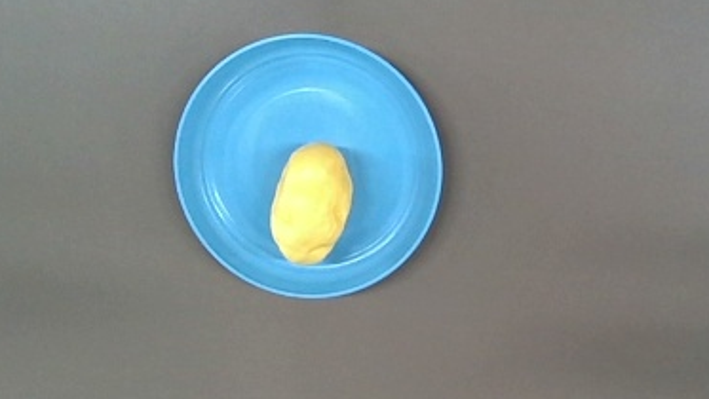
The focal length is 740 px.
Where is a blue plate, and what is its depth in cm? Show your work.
Location: (280, 95)
Edges: (212, 70), (403, 261)
Size in pixels = sqrt((403 - 212)^2 + (261 - 70)^2) = 270 px
True size ≈ 19.9 cm
Depth = focal length * true size / size in pixels = 740 * 19.9 / 270 = 54.5 cm
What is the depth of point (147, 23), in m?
0.547
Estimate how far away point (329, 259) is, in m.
0.574
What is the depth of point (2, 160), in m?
0.569
